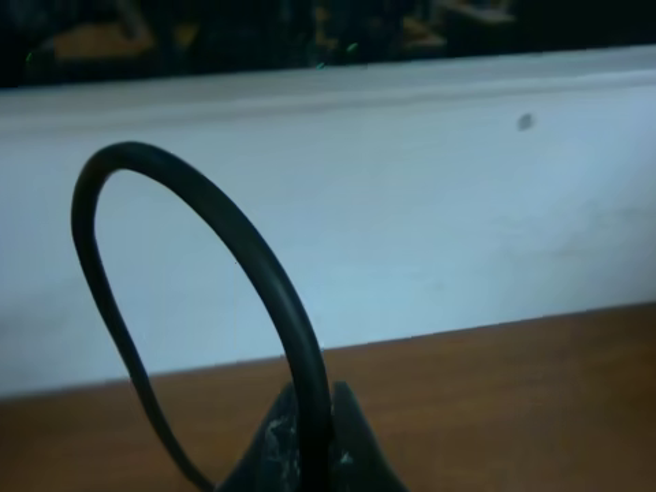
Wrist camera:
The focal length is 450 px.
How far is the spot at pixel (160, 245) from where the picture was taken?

51.1 cm

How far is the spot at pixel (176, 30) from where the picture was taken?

47.5 cm

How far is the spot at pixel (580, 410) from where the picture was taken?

57.2 cm

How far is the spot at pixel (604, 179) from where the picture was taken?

57.2 cm

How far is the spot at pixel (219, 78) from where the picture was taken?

47.6 cm

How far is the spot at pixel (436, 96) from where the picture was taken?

47.1 cm

